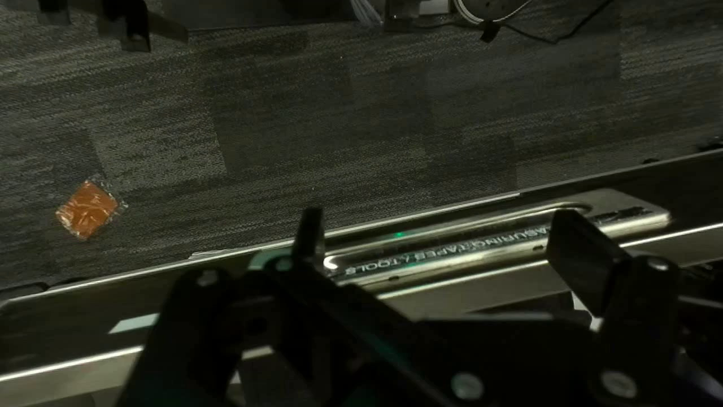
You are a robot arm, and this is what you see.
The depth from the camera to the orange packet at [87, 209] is 101 cm.
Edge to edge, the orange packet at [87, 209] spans 10 cm.
